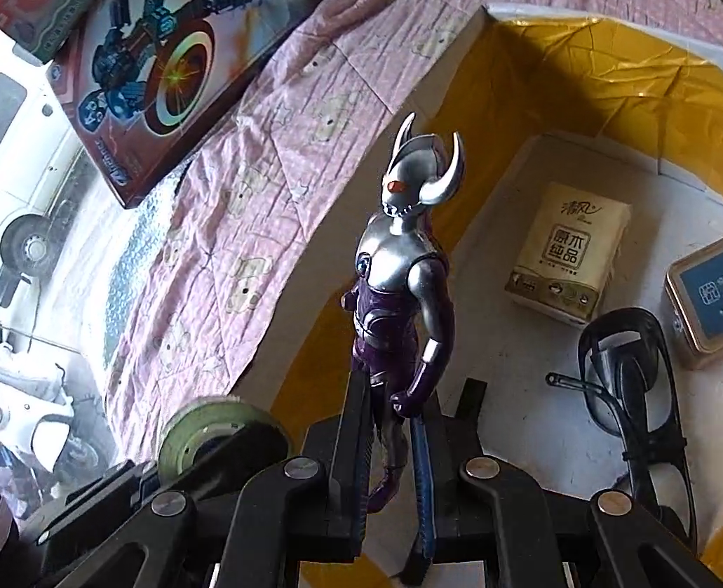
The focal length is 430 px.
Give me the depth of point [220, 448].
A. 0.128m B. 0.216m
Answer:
A.
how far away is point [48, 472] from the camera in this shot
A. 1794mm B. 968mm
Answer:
A.
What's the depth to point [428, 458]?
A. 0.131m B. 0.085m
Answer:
B.
